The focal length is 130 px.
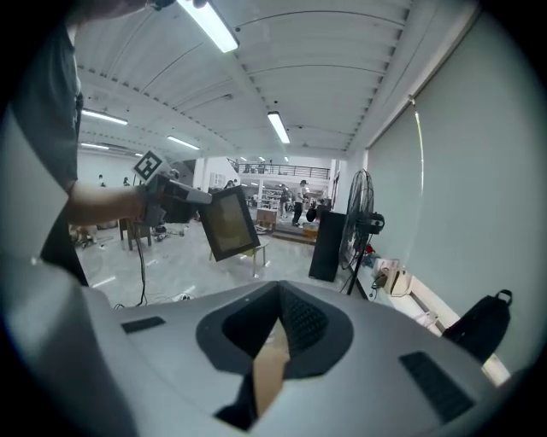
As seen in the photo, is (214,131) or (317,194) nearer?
(214,131)

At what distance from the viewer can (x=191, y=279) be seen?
4.457ft

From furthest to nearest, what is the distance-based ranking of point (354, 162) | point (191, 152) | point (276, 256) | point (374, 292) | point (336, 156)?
point (191, 152), point (336, 156), point (354, 162), point (276, 256), point (374, 292)

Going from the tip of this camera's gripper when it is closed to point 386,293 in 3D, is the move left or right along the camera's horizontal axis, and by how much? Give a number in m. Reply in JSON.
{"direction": "right", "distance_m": 1.062}

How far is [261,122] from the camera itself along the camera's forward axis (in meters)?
2.58

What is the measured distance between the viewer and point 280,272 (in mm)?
1939

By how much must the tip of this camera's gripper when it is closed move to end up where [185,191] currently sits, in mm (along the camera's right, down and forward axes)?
(-187, -106, 124)

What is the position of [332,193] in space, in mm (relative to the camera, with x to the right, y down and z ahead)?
(2124, -956, 4873)

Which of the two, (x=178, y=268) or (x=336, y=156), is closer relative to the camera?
(x=178, y=268)

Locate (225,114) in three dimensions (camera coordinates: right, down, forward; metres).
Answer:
(-1.185, -2.262, 2.264)

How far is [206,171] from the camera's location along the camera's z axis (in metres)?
4.62

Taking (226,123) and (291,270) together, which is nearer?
(291,270)

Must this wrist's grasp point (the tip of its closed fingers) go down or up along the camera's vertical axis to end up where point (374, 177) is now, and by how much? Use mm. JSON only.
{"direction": "up", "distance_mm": 792}

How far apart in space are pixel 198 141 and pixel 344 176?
4899 mm

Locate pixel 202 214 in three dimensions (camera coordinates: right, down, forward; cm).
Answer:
(-18.4, -0.6, 28.4)

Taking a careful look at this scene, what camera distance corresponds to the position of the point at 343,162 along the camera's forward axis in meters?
4.08

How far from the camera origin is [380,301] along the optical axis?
959 mm

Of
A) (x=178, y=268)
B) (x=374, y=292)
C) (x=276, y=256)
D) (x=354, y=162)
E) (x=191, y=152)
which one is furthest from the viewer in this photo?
(x=191, y=152)

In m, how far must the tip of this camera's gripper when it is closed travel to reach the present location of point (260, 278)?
1.82

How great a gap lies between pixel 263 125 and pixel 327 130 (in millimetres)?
1527

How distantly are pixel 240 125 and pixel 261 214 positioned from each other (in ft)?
8.66

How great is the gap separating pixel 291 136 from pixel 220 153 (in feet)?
9.00

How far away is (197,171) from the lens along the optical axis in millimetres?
4711

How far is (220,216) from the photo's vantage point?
11.35 inches

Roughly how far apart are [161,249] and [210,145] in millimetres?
3749

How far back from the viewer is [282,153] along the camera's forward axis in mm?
3876

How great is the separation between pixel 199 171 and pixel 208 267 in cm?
462.7
